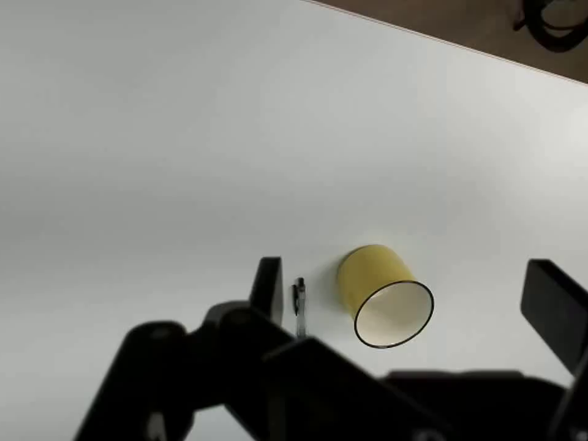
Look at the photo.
Roughly how far is point 536,160 from point 282,31 in the actual scene in centimetres? Return JSON.
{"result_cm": 35.3}

does point 550,364 exceed 100 cm in distance from the camera
Return JSON.
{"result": false}

Give the pixel coordinates of the pen. Return JSON.
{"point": [301, 307]}

